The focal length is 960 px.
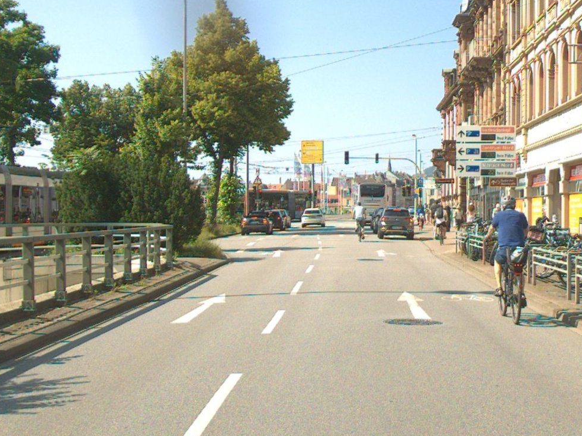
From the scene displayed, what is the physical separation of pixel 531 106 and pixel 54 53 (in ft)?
111

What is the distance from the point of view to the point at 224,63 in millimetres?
57160

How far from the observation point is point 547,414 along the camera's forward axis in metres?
7.23

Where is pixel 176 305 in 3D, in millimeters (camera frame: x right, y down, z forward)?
(-2022, 1490, 17313)

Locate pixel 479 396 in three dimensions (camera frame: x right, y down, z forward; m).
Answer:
(1.60, 1.45, 8.00)

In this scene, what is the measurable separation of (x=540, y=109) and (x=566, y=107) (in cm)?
510

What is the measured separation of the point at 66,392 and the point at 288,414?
2606 millimetres

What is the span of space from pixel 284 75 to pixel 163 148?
24.2m

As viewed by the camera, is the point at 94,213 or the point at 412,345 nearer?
the point at 412,345

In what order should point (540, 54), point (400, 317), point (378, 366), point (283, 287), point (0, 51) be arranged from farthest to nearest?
point (0, 51) → point (540, 54) → point (283, 287) → point (400, 317) → point (378, 366)

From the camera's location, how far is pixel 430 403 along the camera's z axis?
7783 millimetres

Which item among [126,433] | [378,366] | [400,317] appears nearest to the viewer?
[126,433]

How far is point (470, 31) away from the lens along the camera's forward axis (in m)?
65.2

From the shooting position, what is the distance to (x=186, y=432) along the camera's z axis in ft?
23.0

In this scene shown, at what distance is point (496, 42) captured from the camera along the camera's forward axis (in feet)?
174

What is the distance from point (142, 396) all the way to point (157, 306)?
29.2 feet

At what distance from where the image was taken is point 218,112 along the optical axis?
55336mm

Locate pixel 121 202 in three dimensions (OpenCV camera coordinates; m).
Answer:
(-5.32, -0.46, 30.78)

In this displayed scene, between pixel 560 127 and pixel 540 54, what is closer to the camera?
pixel 560 127

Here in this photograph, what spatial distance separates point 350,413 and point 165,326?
23.3 ft

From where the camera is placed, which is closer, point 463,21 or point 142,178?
point 142,178

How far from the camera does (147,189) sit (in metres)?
30.3

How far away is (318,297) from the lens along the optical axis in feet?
57.3
